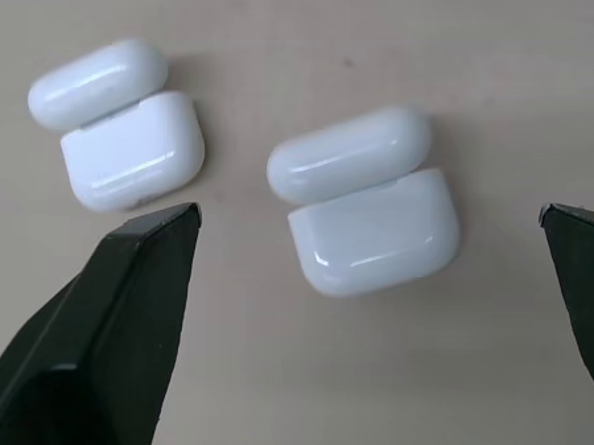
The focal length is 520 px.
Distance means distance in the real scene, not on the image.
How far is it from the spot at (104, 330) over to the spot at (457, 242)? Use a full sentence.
The distance separating the spot at (104, 330) and the spot at (457, 242) is roughly 4.3 in.
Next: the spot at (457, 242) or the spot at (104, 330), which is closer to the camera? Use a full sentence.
Of the two, the spot at (457, 242) and the spot at (104, 330), the one nearest the camera is the spot at (104, 330).
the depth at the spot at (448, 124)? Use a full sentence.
The spot at (448, 124) appears at a camera distance of 6.2 in.
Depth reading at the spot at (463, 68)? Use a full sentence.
The camera is separated from the spot at (463, 68) by 6.2 in.
